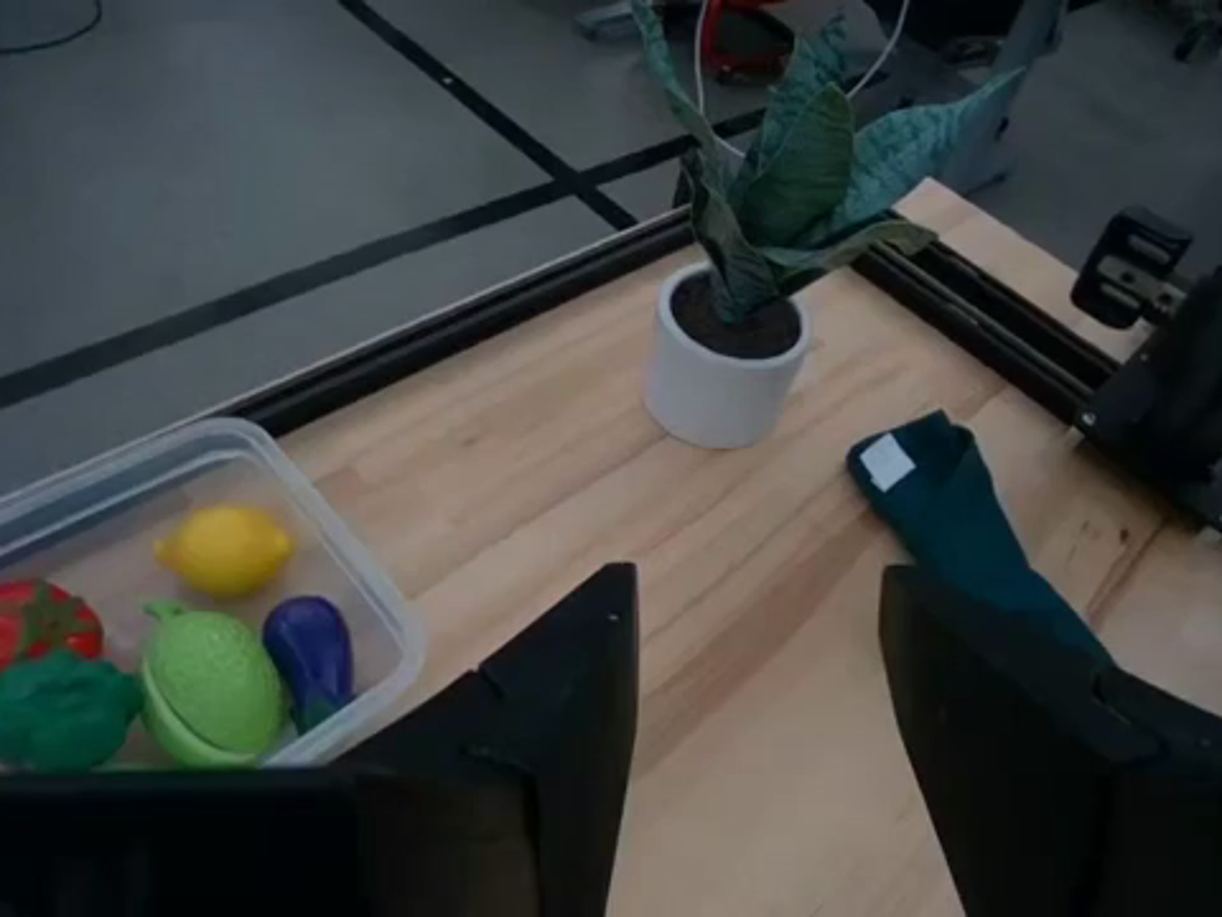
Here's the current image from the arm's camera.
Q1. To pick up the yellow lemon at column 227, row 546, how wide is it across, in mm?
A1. 47 mm

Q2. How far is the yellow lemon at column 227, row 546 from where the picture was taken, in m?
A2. 0.380 m

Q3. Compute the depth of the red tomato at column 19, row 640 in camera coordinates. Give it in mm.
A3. 325 mm

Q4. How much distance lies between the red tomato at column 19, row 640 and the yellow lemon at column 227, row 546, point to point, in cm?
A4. 8.3 cm

